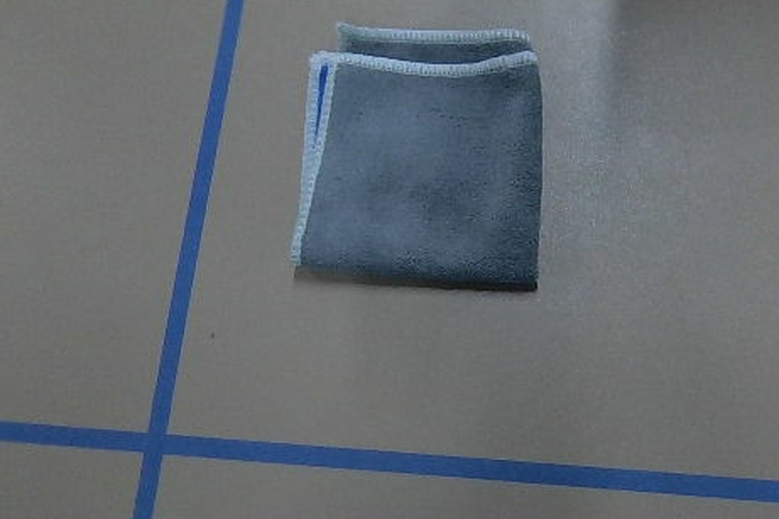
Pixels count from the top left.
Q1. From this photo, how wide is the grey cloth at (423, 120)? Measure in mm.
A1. Probably around 126mm.

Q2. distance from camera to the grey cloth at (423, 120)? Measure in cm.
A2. Approximately 40.7cm.

